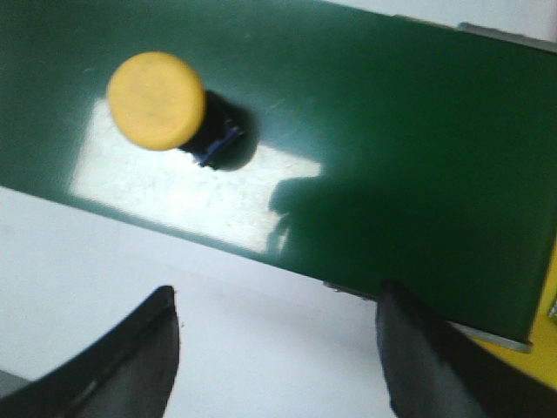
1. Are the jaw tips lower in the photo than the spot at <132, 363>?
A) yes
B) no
B
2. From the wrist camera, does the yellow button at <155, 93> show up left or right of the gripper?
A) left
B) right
A
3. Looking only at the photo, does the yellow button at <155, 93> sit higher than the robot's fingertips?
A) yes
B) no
A
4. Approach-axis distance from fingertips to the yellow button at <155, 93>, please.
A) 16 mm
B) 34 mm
A
